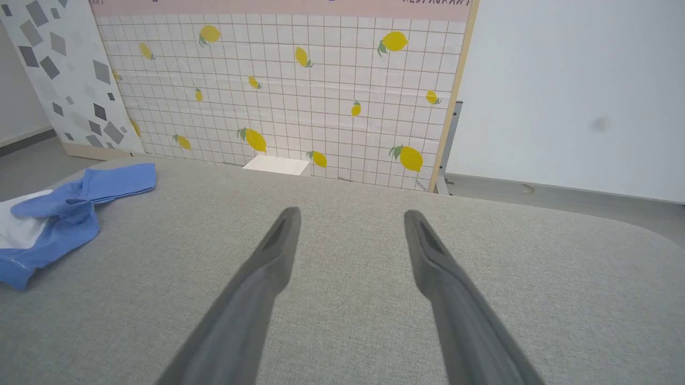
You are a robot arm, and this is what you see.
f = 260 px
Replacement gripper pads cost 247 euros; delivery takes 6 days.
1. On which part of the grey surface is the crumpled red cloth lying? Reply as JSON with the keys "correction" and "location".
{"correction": "the cloth is blue and white, not red", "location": "left side of the grey surface"}
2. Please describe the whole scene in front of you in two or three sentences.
A wide grey, fabric-like surface fills the lower part of the view, with a crumpled blue and white cloth at its left side. Behind it stand a panel with a grid and fruit pattern and another panel with grey and black squares, with a plain white wall to the right. My two gripper fingers reach in from the bottom.
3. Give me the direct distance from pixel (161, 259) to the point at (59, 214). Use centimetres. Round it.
15
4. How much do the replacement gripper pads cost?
247 euros
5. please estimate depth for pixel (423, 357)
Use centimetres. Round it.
21
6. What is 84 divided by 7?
It's 12.
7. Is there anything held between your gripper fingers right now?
No, my gripper fingers are open and empty.
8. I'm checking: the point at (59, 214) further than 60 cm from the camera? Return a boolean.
False
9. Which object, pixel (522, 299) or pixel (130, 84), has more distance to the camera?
pixel (130, 84)
